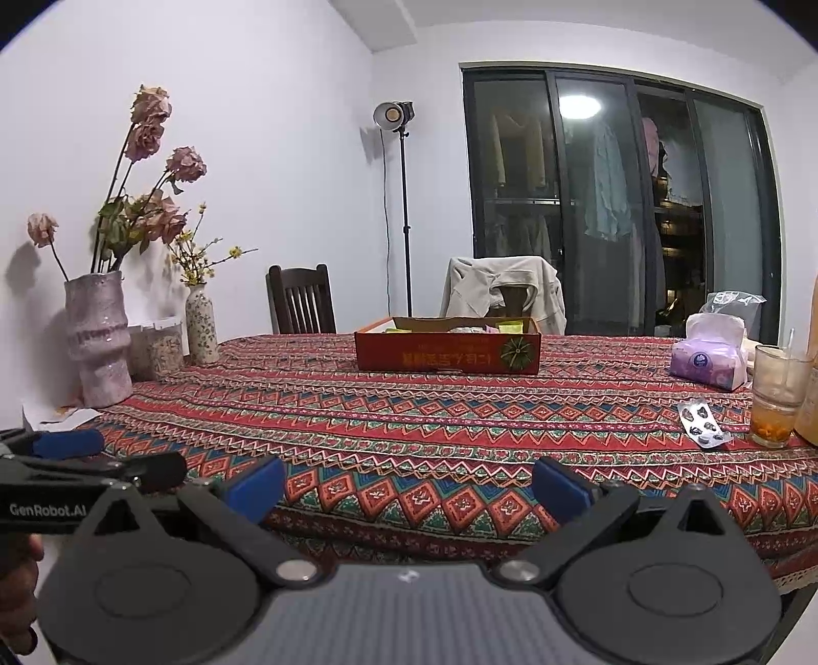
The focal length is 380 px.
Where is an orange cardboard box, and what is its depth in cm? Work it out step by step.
Position in the image: (424, 349)
Endpoints: (355, 343), (540, 345)
Size in the image = sqrt((540 - 355)^2 + (345 - 343)^2) = 185 px
Real size ≈ 32.3 cm
Distance = focal length * real size / size in the image = 380 * 32.3 / 185 = 66.3 cm
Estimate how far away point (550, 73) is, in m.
1.791
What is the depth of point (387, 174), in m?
2.053
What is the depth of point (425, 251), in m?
2.187
